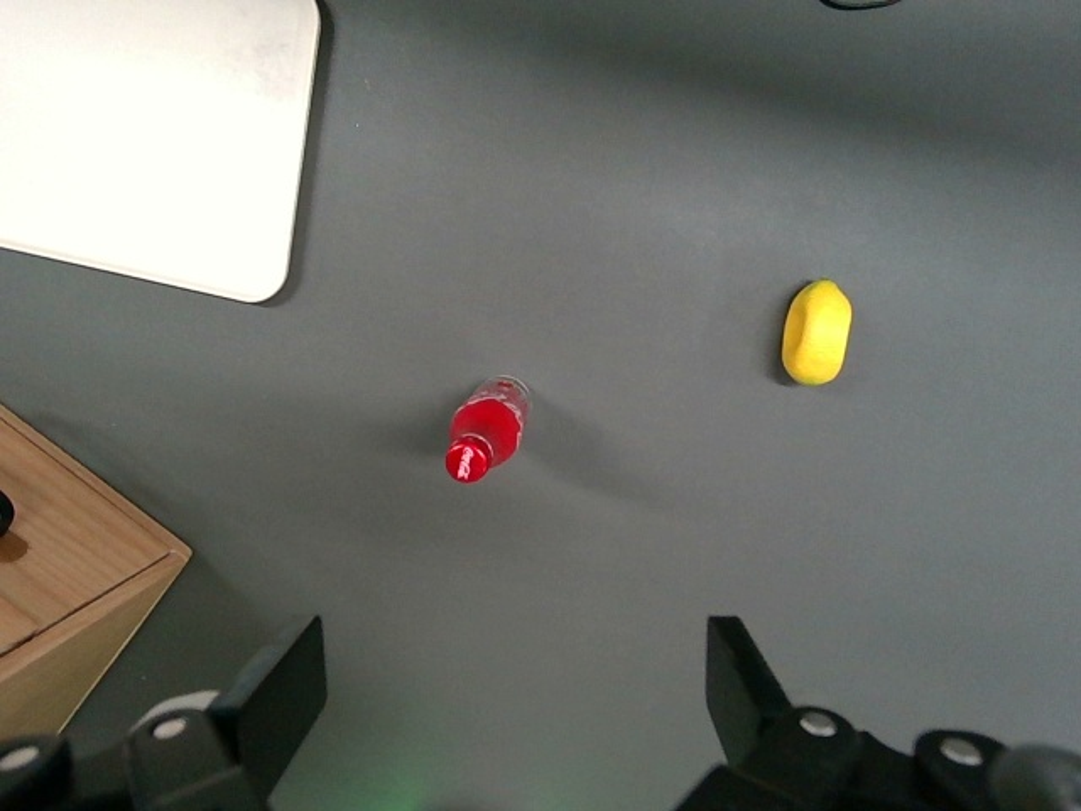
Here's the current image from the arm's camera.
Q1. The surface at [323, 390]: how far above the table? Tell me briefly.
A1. It's 0.0 inches up.

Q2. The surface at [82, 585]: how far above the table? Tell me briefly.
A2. Its height is 4.6 inches.

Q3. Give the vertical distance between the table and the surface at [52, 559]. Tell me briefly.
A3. Its height is 4.5 inches.

